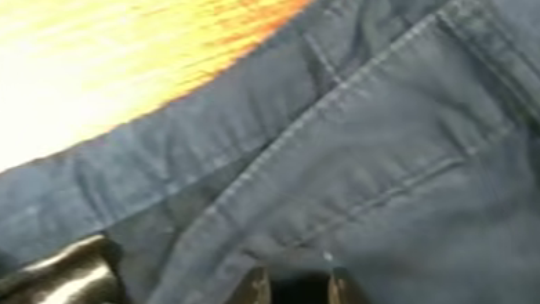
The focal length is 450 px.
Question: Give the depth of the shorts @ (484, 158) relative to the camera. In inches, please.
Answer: approximately 5.3 inches

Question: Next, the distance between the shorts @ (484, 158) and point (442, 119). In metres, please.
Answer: approximately 0.017 metres

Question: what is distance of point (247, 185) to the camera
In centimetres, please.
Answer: approximately 13.7 centimetres

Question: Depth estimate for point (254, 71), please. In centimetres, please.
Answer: approximately 14.5 centimetres

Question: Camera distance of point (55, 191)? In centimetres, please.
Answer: approximately 13.9 centimetres

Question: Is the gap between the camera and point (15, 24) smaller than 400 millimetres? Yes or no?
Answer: yes

